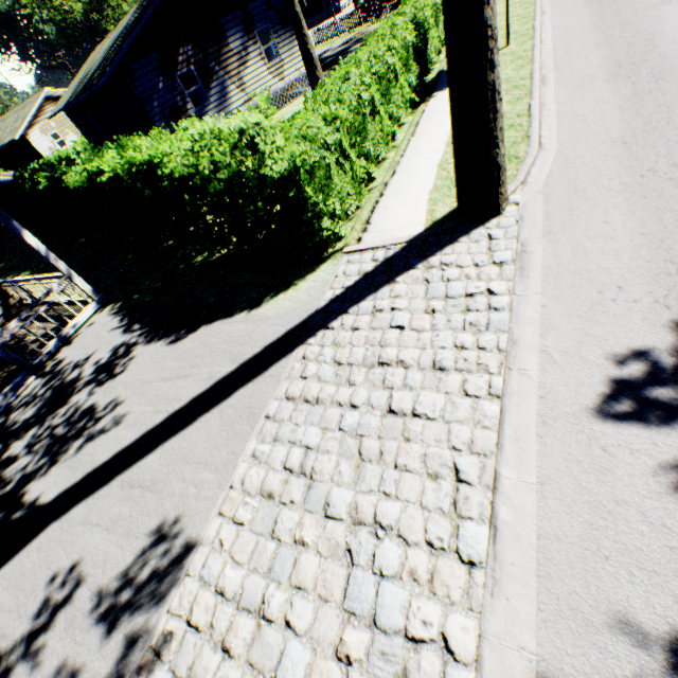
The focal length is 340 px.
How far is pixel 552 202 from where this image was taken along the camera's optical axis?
238 inches

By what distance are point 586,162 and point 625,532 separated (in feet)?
21.5

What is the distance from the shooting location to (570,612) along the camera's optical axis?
2723mm

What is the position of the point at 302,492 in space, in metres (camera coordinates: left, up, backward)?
(0.45, -1.87, -4.14)

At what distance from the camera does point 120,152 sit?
8023mm

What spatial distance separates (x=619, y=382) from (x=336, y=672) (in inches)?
157

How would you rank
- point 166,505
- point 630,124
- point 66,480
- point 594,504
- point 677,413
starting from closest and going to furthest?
point 594,504 → point 677,413 → point 166,505 → point 66,480 → point 630,124

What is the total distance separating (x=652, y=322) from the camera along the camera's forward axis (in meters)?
4.02

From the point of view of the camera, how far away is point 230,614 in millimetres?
3551

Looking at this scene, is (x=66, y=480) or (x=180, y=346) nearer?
(x=66, y=480)

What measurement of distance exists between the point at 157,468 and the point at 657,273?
7578 millimetres

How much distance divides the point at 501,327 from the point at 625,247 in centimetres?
220

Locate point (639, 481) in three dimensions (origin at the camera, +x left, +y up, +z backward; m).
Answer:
(-2.75, -1.31, -3.11)

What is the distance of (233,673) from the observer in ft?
10.5

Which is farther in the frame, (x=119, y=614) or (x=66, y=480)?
(x=66, y=480)

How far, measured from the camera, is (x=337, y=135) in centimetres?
698

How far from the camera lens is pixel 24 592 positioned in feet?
15.2

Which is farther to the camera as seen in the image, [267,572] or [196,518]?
[196,518]

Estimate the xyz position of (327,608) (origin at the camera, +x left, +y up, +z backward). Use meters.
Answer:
(0.11, -2.59, -3.25)

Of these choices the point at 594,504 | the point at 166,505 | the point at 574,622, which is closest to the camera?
the point at 574,622

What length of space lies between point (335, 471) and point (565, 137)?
27.7ft

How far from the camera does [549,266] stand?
511 cm

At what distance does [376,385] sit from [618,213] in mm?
4716
